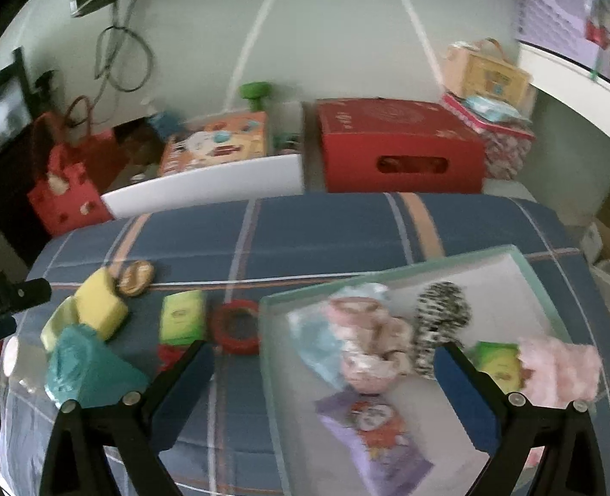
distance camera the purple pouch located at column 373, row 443 Approx. 14.0 cm
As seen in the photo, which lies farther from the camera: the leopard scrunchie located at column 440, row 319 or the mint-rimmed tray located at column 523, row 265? The mint-rimmed tray
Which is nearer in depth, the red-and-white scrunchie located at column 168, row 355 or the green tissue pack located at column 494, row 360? The green tissue pack
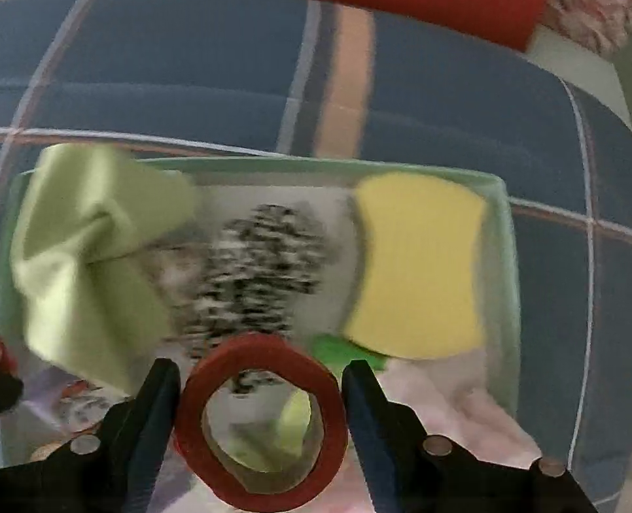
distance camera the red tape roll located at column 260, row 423 Approx. 21.1 cm
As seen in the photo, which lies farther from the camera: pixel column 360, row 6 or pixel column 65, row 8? Pixel column 360, row 6
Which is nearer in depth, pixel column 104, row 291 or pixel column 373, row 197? Pixel column 104, row 291
